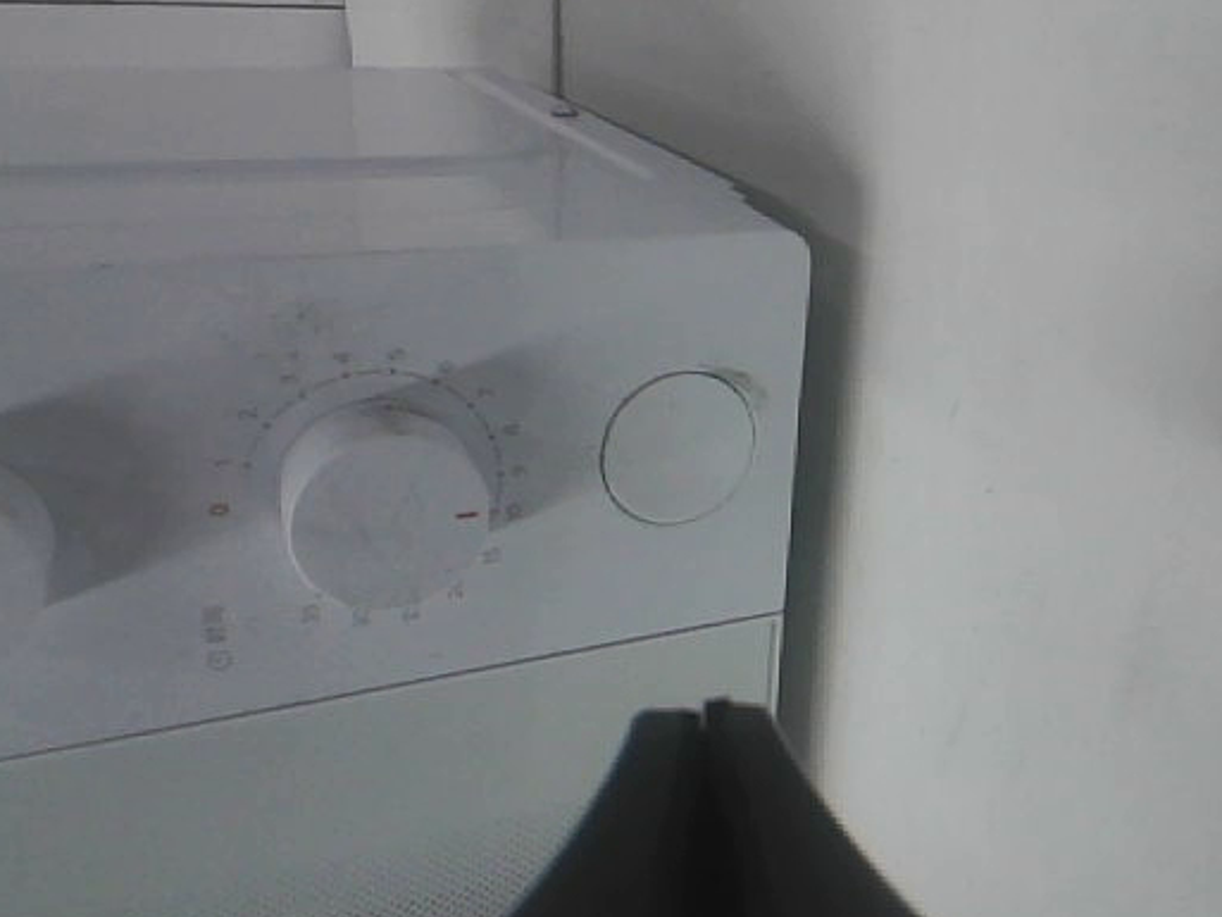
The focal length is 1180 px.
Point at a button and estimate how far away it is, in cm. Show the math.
Location: (677, 448)
Edge pixels: (678, 372), (678, 525)
Span in pixels = 525 - 372 = 153 px
Real span ~ 3.5 cm
Distance from the camera = focal length * real span / span in pixels = 1180 * 3.5 / 153 = 27.0 cm
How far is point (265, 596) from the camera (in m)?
0.233
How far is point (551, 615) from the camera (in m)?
0.260
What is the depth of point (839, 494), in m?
0.285
